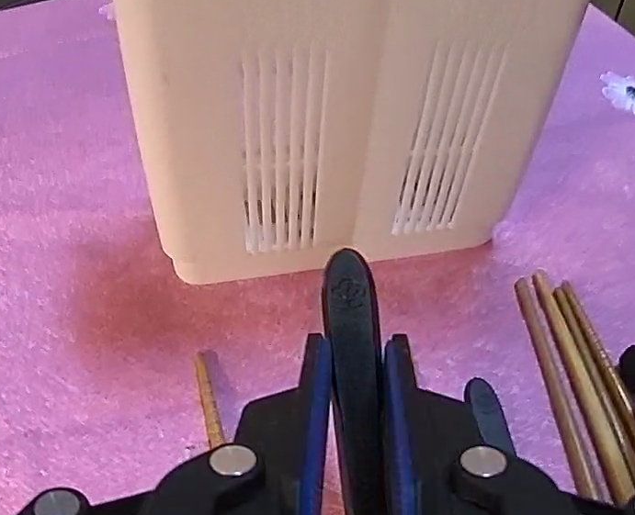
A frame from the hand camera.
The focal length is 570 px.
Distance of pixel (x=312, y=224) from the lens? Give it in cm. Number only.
19.4
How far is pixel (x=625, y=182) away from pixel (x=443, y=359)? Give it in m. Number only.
0.156
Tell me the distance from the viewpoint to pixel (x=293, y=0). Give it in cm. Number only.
12.6
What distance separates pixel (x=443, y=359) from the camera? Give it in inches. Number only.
7.7
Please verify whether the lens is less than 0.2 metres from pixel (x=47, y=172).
no
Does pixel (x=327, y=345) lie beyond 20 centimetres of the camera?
no
